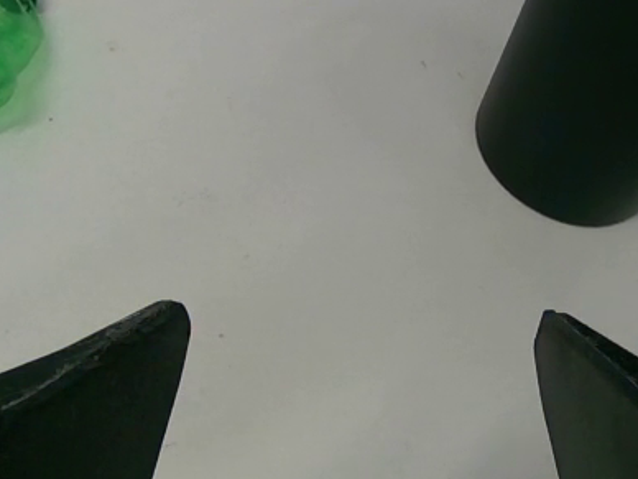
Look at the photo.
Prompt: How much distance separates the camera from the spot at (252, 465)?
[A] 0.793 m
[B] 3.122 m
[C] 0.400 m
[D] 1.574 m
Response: C

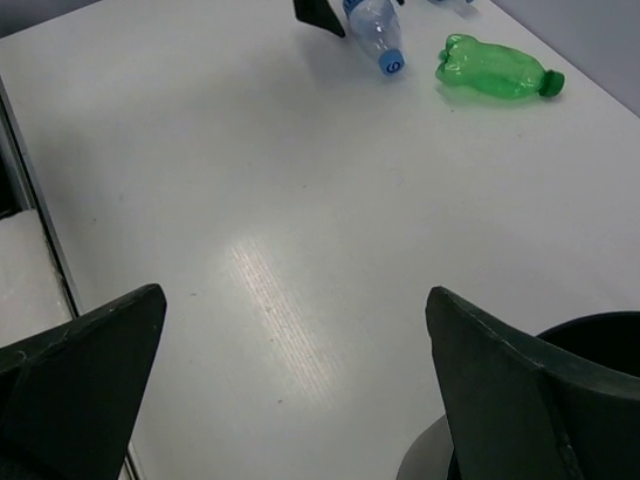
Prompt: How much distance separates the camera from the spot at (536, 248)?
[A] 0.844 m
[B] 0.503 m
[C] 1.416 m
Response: B

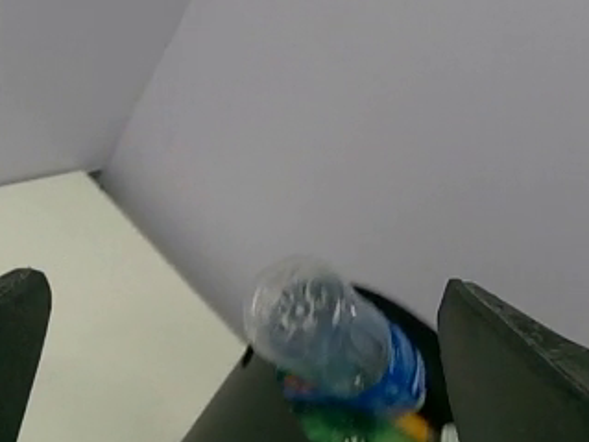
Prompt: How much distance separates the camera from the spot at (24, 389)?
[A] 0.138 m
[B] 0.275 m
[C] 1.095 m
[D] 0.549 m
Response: A

